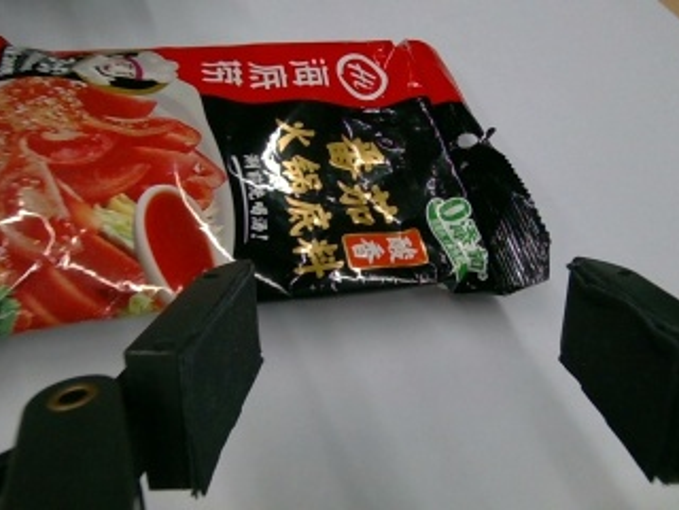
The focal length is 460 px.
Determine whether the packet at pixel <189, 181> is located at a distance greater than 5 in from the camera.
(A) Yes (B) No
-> A
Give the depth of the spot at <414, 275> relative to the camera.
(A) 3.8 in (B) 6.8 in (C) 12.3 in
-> B
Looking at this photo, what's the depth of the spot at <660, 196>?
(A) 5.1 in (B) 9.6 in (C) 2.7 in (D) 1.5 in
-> B
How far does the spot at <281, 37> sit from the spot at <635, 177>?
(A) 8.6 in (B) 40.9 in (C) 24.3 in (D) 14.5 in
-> A
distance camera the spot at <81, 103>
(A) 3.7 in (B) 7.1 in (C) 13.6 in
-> B
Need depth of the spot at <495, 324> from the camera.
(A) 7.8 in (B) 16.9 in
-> A
